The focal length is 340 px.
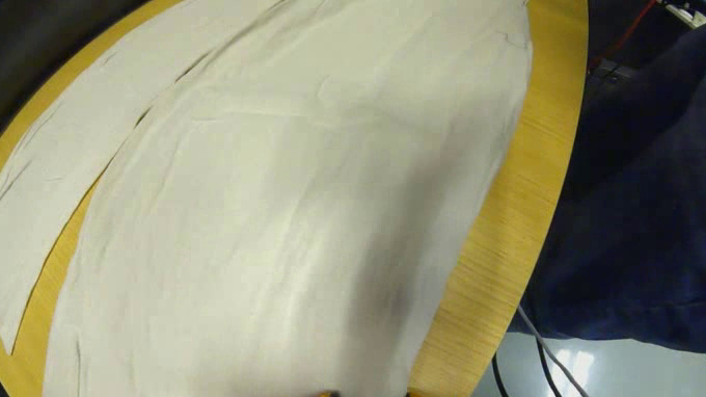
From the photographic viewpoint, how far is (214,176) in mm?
163

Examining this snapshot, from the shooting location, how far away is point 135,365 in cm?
11.8

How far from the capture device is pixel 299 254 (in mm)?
139

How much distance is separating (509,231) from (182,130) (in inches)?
7.61

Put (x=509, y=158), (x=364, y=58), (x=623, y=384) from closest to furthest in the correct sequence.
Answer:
(x=509, y=158)
(x=364, y=58)
(x=623, y=384)

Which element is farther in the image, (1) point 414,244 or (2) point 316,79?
(2) point 316,79

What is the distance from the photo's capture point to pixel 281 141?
0.551 ft

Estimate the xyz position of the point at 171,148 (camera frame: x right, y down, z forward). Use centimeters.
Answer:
(-10.8, -3.9, 17.8)

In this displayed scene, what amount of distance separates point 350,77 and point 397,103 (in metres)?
0.038

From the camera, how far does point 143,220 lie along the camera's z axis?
15.6 cm

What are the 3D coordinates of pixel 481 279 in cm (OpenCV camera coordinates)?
(5.5, 3.8, 13.0)

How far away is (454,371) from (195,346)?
11.4cm

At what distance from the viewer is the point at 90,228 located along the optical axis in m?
0.159

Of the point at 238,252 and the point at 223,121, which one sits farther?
the point at 223,121

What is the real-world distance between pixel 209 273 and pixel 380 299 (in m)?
0.078

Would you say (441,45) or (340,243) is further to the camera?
(441,45)

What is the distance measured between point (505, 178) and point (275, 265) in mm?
118

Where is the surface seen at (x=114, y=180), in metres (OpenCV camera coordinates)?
(-0.152, -0.022, 0.174)

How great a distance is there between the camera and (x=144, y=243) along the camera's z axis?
0.488 ft

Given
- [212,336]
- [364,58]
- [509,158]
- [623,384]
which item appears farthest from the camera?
[623,384]

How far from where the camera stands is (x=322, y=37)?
219 millimetres

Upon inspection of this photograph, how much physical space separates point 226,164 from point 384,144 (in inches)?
3.19

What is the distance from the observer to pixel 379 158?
0.518 ft
